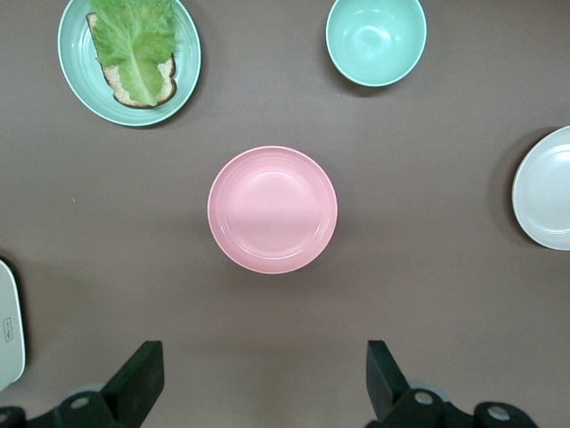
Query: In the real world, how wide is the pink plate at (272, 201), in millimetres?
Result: 198 millimetres
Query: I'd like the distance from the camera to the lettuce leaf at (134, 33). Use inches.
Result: 18.6 inches
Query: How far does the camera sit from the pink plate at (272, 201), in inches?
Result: 21.5 inches
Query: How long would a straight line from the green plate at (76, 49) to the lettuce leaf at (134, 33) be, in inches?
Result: 3.9 inches
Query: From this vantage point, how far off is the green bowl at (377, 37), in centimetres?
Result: 49.7 centimetres
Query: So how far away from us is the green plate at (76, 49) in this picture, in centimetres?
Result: 49.6 centimetres
